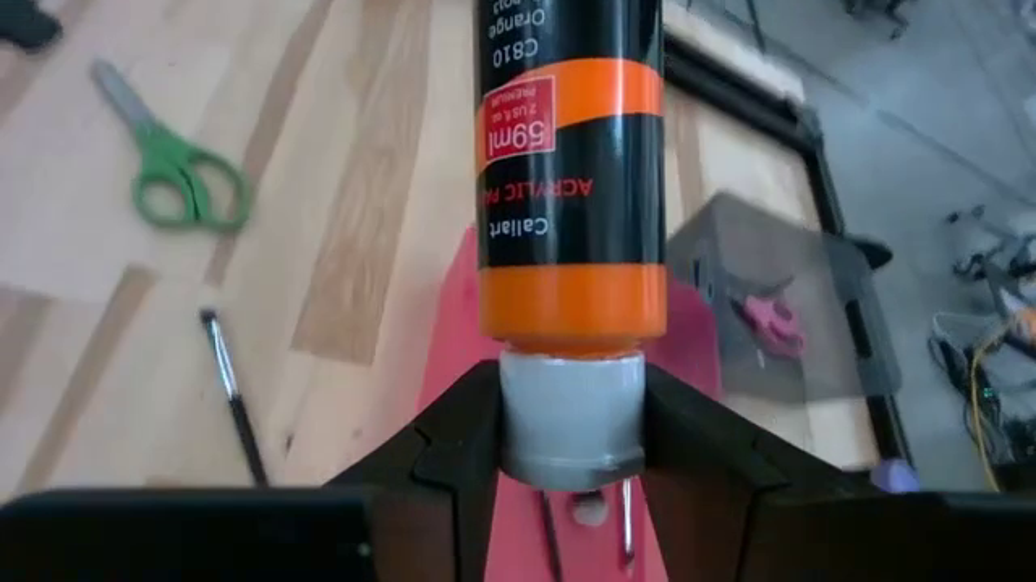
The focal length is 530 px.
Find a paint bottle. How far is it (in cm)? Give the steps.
Pixel: (567, 50)
Edges: (480, 245), (663, 243)
Size in pixels = sqrt((663 - 480)^2 + (245 - 243)^2) = 183 px
Real size ≈ 3.1 cm
Distance = focal length * real size / size in pixels = 530 * 3.1 / 183 = 9.0 cm
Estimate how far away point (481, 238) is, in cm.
9.3
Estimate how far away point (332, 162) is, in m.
0.35
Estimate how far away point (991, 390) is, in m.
2.53
